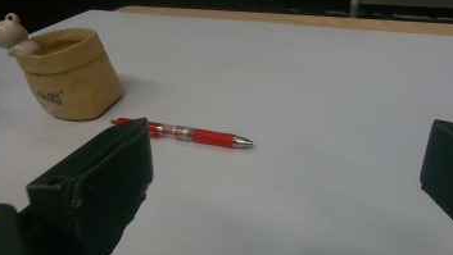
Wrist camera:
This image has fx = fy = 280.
> The pot at pixel (66, 74): how wide in millimeters?
~80 mm
> Find the depth of the pen at pixel (195, 135). (Unit: millimeters)
~243 mm
> Measure the straight-line distance from the pot at pixel (66, 74) to the pen at pixel (195, 135). (Unit: millimeters)
~136 mm
